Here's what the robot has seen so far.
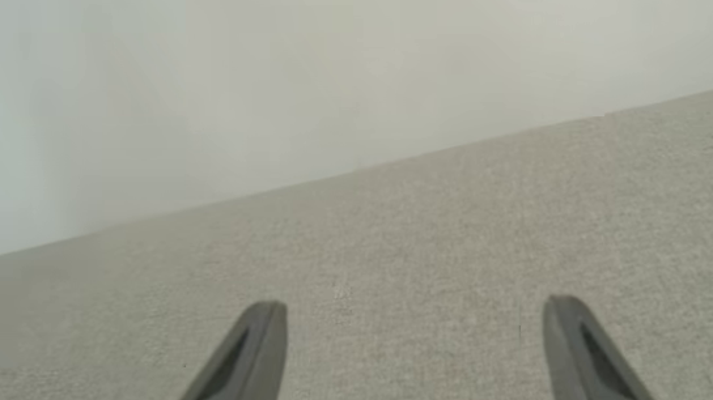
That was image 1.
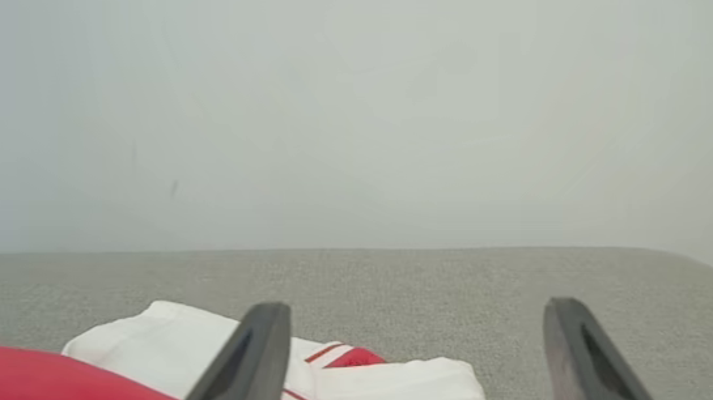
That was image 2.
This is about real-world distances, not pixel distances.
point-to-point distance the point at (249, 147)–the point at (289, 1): 13.7 cm.
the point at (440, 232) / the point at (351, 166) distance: 11.4 cm.
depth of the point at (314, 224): 67.4 cm.
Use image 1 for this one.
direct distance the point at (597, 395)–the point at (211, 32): 57.3 cm.
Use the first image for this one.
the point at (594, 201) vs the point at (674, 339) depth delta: 9.5 cm.
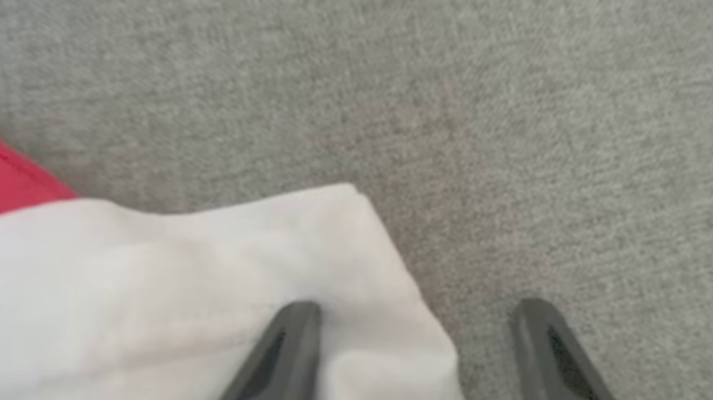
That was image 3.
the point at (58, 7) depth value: 11.0 cm.
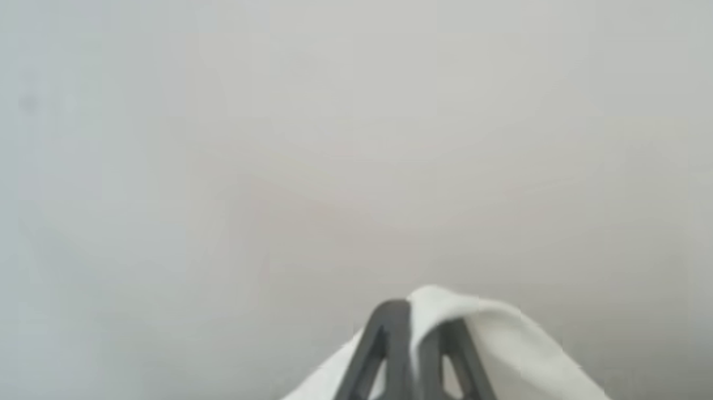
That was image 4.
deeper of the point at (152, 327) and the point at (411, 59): The point at (152, 327).
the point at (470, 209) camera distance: 41.2 cm.
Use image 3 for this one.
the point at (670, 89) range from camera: 10.0 cm.
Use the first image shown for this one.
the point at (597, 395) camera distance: 8.2 cm.
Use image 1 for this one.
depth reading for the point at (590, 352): 9.2 cm.
